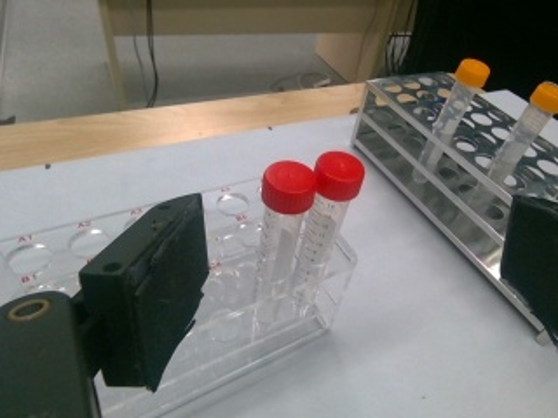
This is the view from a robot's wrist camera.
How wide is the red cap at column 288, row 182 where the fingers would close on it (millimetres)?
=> 20
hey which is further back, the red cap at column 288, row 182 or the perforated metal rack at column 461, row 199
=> perforated metal rack
